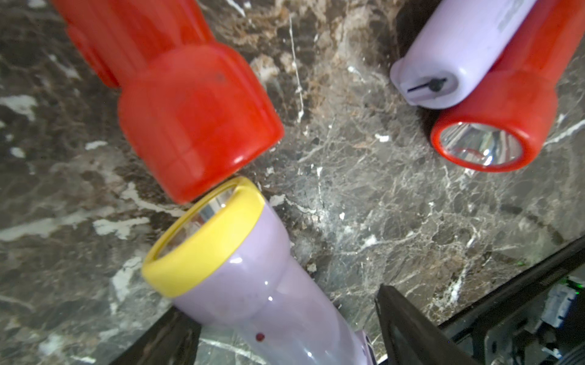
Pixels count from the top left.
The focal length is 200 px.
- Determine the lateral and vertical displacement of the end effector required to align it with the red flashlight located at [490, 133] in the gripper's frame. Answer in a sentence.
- It's 10.0 cm right and 6.2 cm up.
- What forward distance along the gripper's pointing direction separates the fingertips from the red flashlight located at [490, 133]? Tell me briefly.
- About 3.9 cm along the axis.
